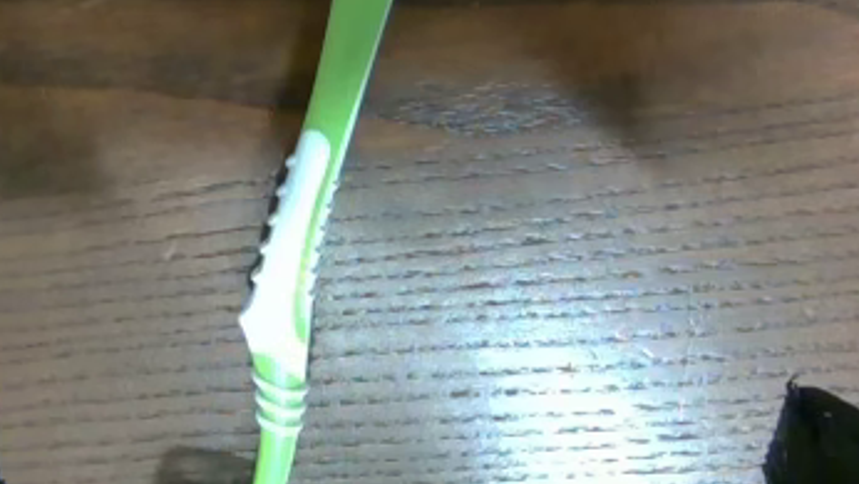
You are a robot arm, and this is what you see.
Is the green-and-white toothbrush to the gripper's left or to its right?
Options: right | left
left
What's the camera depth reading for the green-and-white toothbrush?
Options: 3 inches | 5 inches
5 inches
